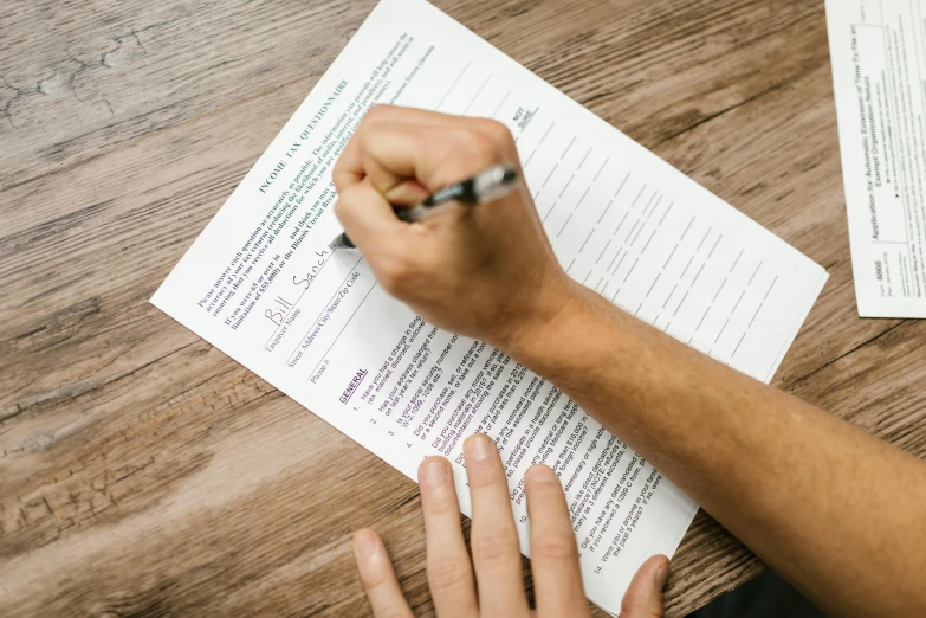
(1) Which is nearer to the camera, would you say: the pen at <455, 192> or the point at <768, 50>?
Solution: The pen at <455, 192>
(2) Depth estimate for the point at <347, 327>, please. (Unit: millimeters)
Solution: 596 millimeters
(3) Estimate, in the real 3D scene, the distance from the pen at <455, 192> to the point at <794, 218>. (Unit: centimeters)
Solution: 32.2 centimeters
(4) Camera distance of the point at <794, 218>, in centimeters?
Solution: 64.1 centimeters
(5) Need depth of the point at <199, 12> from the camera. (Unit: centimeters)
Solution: 60.7 centimeters
